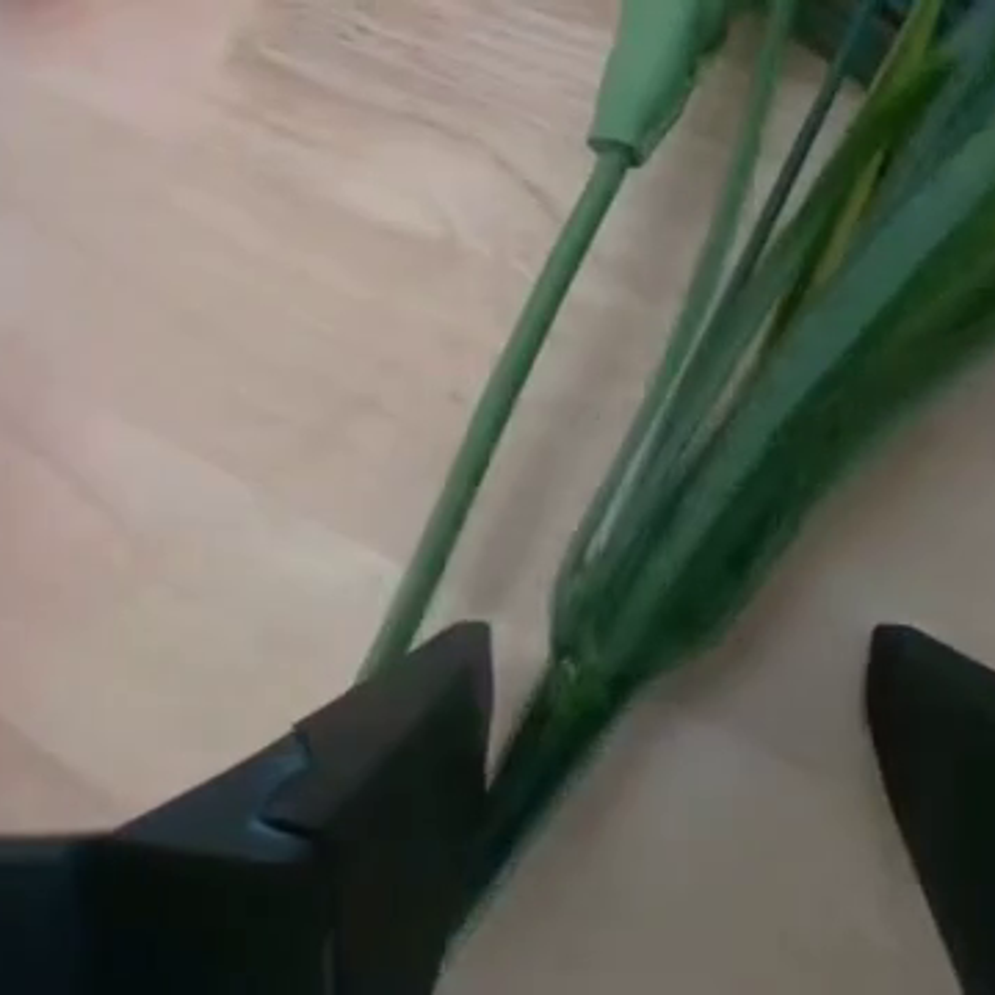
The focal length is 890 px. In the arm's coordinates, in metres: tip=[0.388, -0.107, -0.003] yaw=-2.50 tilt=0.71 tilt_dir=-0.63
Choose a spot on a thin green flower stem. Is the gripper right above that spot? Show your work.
Thin green flower stem: at (573, 252)
Going straight down, the gripper lands at: (690, 652)
Gap right in the image ≈ -0.016 m
Gap up in the image ≈ 0.059 m
Image right, in the arm's axes = (cos(yaw), sin(yaw)) = (cos(-2.50), sin(-2.50)) = (-0.801, -0.598)
Image up, in the arm's axes = (-sin(yaw), cos(yaw)) = (0.598, -0.801)
Move = gap right × image right + gap up × image up = -0.016 × (-0.801, -0.598) + 0.059 × (0.598, -0.801) = (0.048, -0.038) m
Goal = tip + move = (0.388, -0.107) + (0.048, -0.038) = (0.436, -0.145) m
Length of the move = √(0.048² + (-0.038)²) = 0.061 m
Lined up (within 0.02 m)? 0.061 ≥ 0.02, so no
